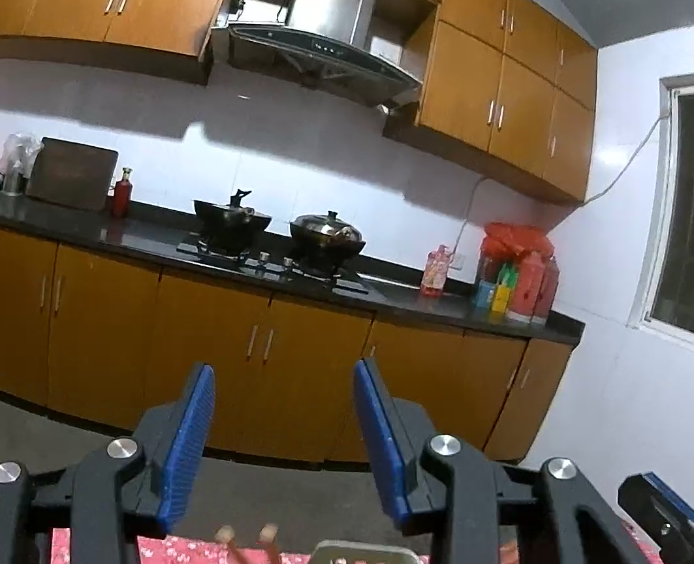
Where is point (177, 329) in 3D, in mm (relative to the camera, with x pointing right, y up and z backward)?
(-561, -162, -1253)

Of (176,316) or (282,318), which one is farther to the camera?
(282,318)

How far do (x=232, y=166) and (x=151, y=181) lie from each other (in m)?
0.386

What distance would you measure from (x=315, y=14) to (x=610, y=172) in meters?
1.671

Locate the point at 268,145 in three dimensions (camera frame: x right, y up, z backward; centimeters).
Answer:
(-35.1, 63.3, -176.4)

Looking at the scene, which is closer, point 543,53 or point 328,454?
point 328,454

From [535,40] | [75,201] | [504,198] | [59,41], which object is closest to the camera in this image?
[59,41]

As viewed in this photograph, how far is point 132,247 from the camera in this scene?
1.167 m

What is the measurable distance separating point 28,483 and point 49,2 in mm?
1878

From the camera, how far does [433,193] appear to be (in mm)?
2052

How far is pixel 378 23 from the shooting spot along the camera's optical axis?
1.788 m

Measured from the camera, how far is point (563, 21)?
1730 mm

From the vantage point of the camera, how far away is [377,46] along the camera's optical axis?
1.816 meters

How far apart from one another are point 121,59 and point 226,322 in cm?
121.7

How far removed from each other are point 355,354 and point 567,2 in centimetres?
226.3

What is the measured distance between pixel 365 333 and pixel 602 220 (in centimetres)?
143.6

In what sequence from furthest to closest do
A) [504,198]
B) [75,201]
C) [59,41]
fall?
[504,198] > [75,201] > [59,41]

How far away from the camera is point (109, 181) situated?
1542 millimetres

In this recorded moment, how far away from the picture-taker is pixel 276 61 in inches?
58.50

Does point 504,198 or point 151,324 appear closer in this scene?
point 151,324

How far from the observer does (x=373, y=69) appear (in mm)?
1405

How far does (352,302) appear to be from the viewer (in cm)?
142.3

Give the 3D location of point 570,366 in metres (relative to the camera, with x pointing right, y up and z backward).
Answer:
(1.182, -0.439, -1.841)
